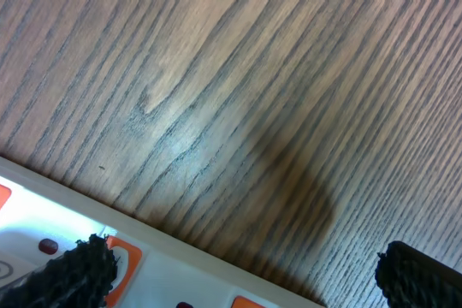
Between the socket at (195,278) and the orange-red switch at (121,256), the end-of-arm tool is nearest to the socket.
